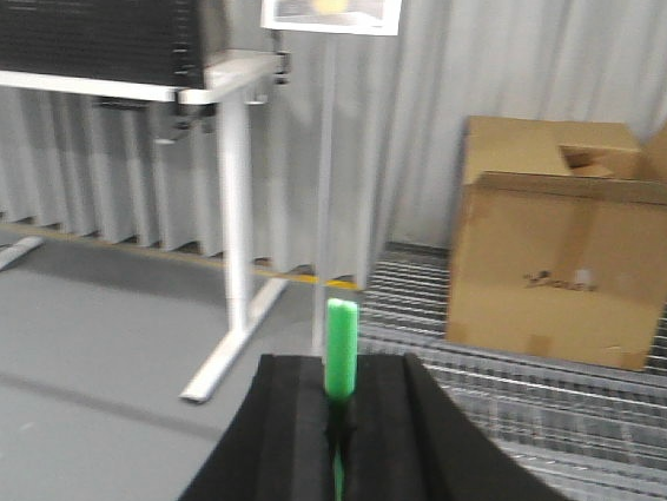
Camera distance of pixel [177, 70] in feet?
4 ft
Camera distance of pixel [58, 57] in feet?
4 ft
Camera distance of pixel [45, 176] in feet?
8 ft
